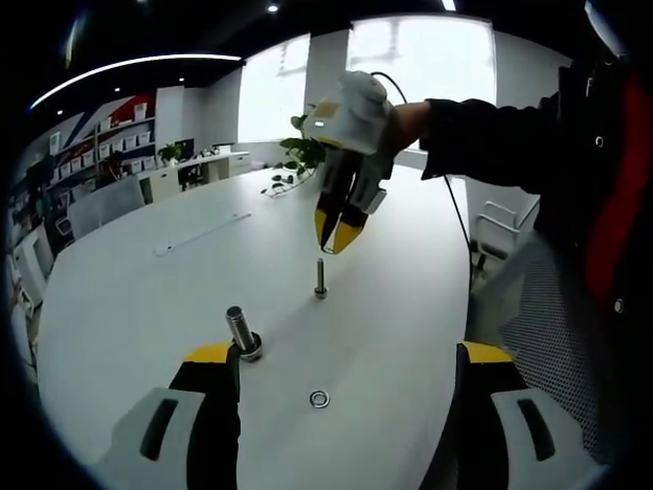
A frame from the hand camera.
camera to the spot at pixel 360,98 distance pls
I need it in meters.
Estimated at 0.149 meters.

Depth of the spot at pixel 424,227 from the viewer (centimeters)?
It's roughly 56.7 centimeters from the lens.

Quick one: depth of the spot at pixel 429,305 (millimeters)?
Around 300 millimeters.

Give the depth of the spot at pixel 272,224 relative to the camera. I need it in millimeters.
About 549 millimeters from the camera.

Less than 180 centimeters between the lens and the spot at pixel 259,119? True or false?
False

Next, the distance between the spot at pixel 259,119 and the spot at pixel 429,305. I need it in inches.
It comes to 151.6 inches.

